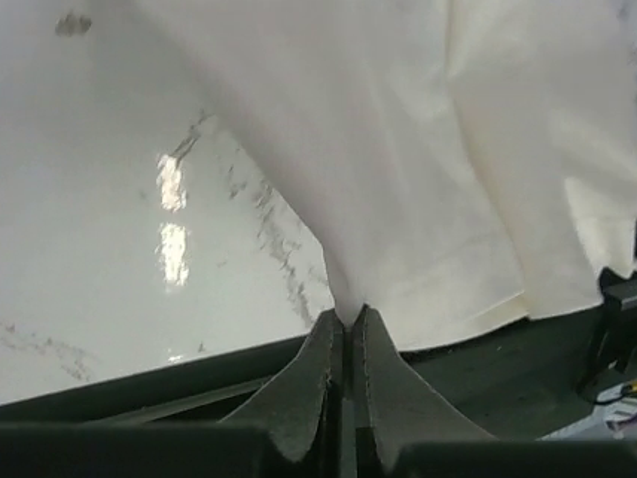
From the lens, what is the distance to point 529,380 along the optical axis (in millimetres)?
408

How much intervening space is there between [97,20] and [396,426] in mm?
170

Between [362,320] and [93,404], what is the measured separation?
16.4cm

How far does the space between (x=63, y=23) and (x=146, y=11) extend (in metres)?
0.026

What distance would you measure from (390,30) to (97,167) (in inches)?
4.77

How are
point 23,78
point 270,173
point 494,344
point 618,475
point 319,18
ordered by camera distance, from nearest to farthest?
point 618,475 → point 23,78 → point 319,18 → point 270,173 → point 494,344

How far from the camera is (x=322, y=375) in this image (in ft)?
0.325

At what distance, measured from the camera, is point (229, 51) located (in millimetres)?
211

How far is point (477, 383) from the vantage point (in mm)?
376

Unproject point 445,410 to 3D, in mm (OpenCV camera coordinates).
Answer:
(19, 25, 83)

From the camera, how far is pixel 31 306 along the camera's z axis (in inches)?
8.61

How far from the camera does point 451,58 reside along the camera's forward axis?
243 millimetres

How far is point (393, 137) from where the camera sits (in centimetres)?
24.4

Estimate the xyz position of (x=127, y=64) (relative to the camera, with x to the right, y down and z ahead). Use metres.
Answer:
(-0.064, -0.059, 0.201)

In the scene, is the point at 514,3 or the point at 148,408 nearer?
the point at 514,3

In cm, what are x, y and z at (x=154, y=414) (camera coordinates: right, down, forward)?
(-7.4, 8.0, 26.7)

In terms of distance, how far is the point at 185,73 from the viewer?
21.2 cm

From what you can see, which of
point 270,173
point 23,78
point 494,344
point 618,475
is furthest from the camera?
point 494,344

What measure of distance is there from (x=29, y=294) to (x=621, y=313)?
39.6 cm

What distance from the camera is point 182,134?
0.220m

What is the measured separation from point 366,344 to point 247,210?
140 mm

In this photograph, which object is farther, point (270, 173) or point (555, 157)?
point (555, 157)

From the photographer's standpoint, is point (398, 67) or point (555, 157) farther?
point (555, 157)
